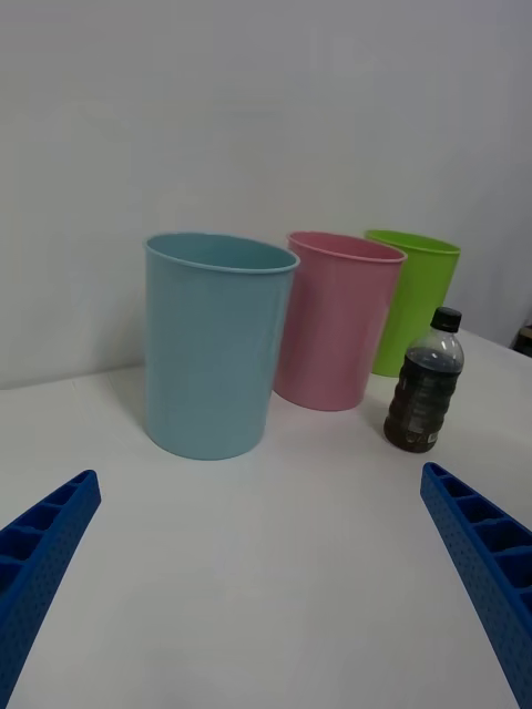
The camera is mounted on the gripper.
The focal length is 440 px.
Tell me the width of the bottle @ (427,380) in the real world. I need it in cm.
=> 6.0 centimeters
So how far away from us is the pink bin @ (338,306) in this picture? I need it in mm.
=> 504 millimeters
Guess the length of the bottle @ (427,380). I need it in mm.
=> 169 millimeters
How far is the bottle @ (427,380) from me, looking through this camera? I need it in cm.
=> 47.0 centimeters
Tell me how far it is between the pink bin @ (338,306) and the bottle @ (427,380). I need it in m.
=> 0.128 meters
